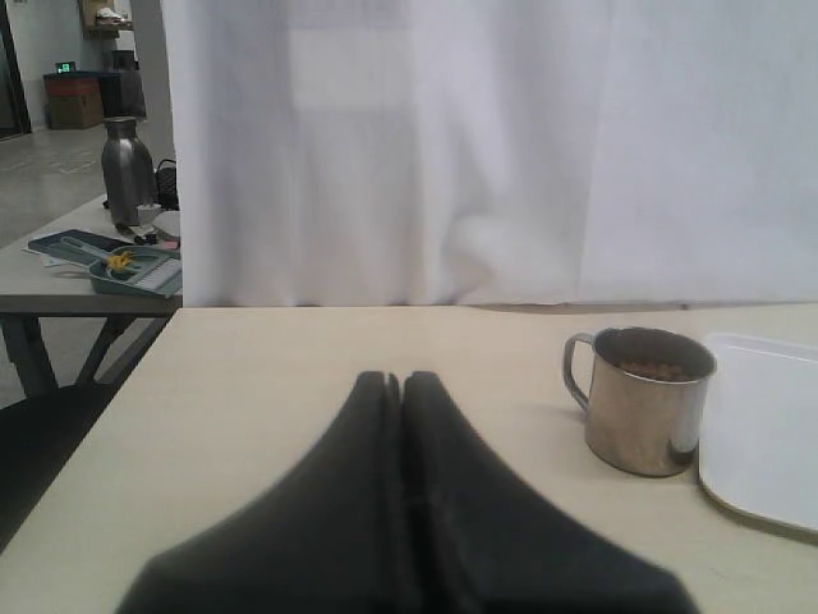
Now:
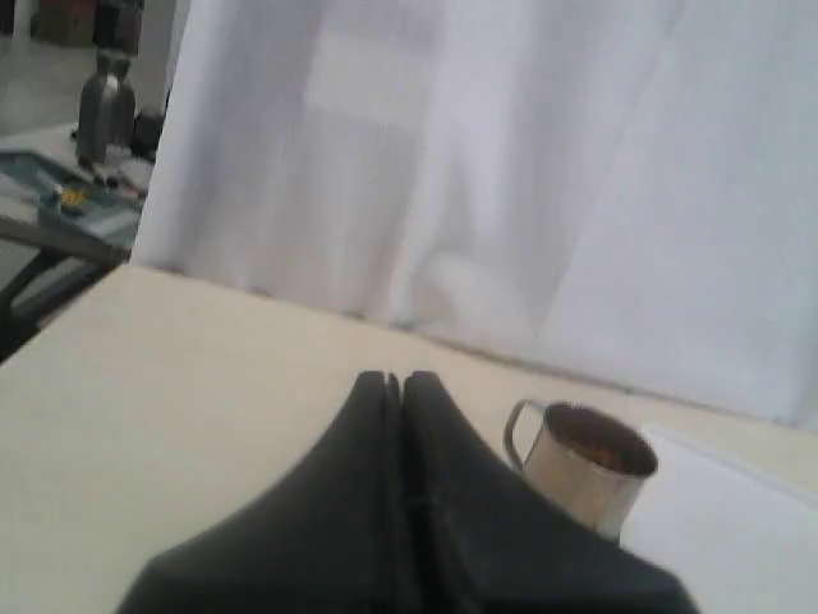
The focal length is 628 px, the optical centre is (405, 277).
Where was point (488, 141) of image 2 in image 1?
[479, 100]
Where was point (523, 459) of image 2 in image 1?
[586, 391]
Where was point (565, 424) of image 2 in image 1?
[616, 350]
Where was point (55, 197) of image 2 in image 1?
[103, 266]
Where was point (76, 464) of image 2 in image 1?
[176, 492]
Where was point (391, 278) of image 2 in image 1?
[423, 256]
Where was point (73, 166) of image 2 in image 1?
[112, 234]
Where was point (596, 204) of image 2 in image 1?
[601, 131]
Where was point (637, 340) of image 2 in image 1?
[679, 254]
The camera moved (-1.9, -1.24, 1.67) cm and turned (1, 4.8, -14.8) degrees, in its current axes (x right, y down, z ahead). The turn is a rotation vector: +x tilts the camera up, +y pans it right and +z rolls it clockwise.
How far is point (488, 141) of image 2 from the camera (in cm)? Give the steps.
Same point in image 1: (479, 100)
Lens distortion: small
Corrected for the turn = (479, 100) rotated by (-1, -4.8, 14.8) degrees = (467, 131)
Shift in x = 467 - 488 = -21 px
Pixels from centre = 467 - 405 = 62 px
Depth = (focal length * move right - pixels from centre * move ahead) / shift = (628 * (-1.9) - 62 * 1.67) / (-21) = (-1193.2 - 103.54) / (-21) = -1296.74 / (-21) = 61.7 cm
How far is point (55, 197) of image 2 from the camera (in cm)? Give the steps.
Same point in image 1: (103, 266)
Lens distortion: small
Corrected for the turn = (103, 266) rotated by (-1, -4.8, 14.8) degrees = (49, 190)
Shift in y = 190 - 197 = -7 px, too small to triangulate
Depth ~ 77.6 cm
